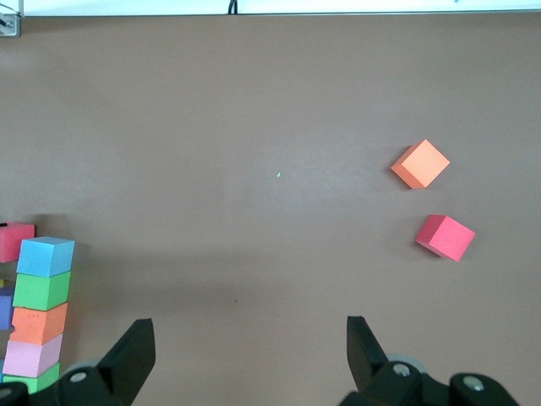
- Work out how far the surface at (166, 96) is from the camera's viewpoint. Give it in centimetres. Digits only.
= 63.6
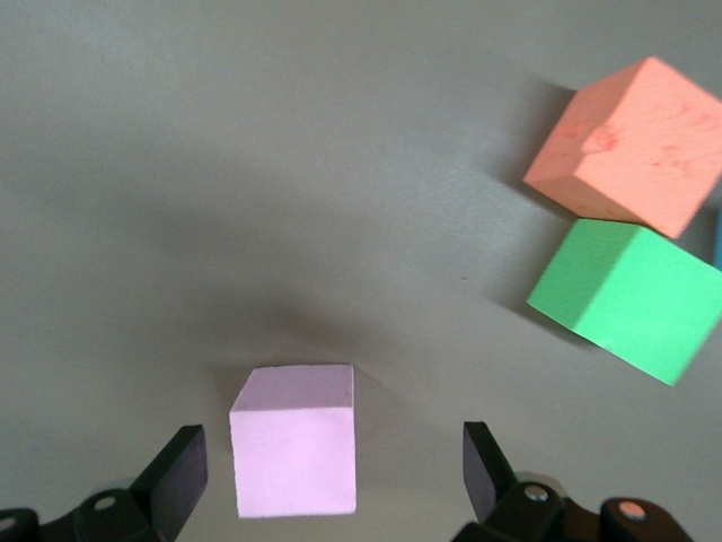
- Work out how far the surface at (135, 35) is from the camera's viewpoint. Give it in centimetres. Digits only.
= 23.5
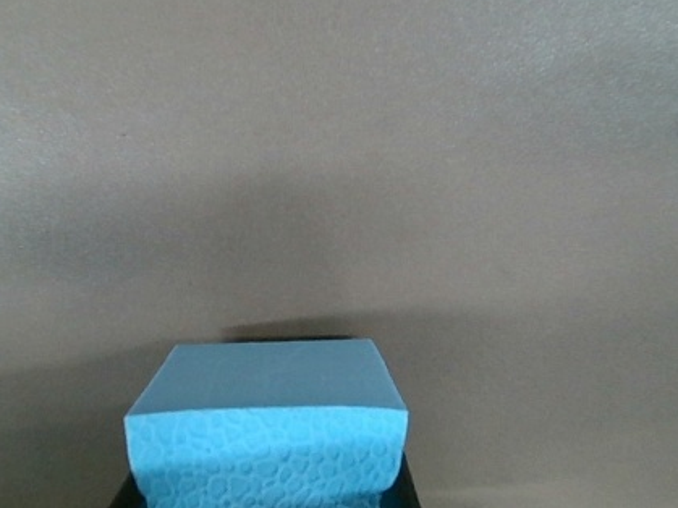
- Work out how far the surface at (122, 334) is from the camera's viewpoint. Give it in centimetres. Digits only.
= 20.3
